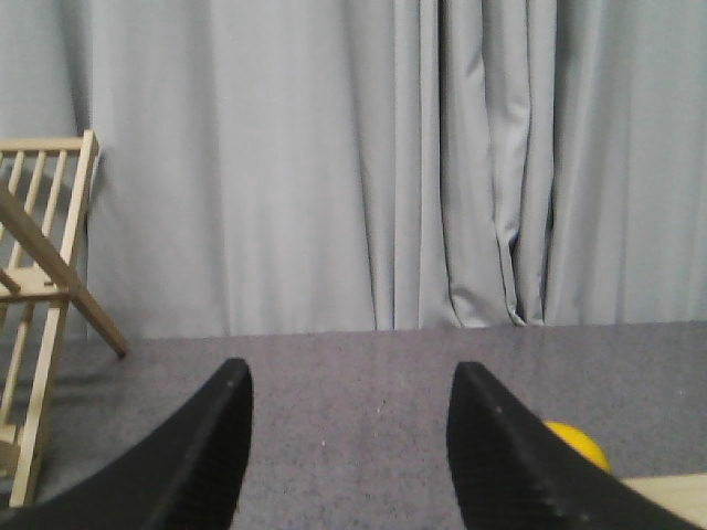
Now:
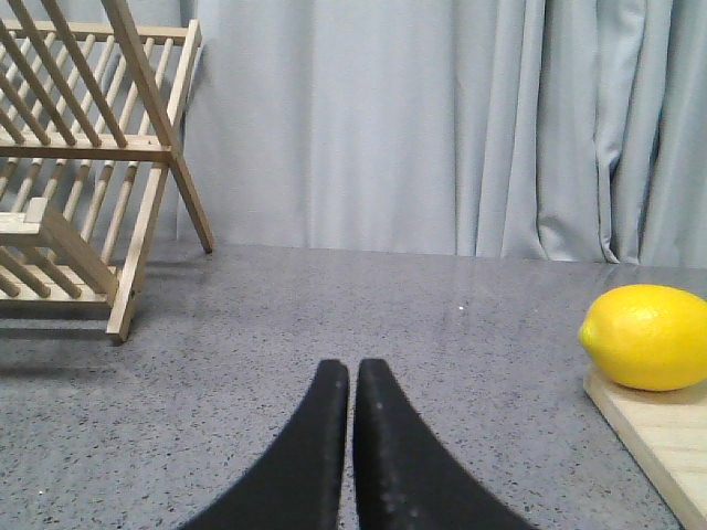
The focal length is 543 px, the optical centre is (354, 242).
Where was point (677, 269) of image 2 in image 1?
[578, 329]
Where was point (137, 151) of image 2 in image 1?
[32, 296]
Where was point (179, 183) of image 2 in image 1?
[83, 308]
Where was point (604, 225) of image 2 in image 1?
[509, 294]
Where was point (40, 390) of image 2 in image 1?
out of view
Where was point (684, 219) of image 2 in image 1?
[579, 281]
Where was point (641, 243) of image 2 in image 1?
[544, 305]
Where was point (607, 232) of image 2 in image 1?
[512, 300]
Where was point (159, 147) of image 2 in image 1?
[55, 289]
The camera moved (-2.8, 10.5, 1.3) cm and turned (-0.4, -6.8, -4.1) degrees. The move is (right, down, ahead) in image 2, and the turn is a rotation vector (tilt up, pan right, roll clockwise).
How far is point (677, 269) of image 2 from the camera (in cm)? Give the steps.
Match in image 1: (578, 329)
Lens distortion: small
Without the rotation = (578, 329) rotated by (0.4, 6.8, 4.1) degrees = (650, 349)
Shift in y = 349 - 269 = 80 px
Pixels from centre = 349 - 242 = 107 px
Depth = (focal length * move down - pixels from centre * move ahead) / shift = (543 * 10.5 - 107 * 1.3) / 80 = (5701.5 - 139.1) / 80 = 5562.4 / 80 = 69.5 cm
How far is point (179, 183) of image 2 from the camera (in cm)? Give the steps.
Match in image 1: (83, 308)
Lens distortion: small
Without the rotation = (83, 308) rotated by (0.4, 6.8, 4.1) degrees = (156, 285)
Shift in y = 285 - 183 = 102 px
Pixels from centre = 285 - 242 = 43 px
Depth = (focal length * move down - pixels from centre * move ahead) / shift = (543 * 10.5 - 43 * 1.3) / 102 = (5701.5 - 55.9) / 102 = 5645.6 / 102 = 55.3 cm
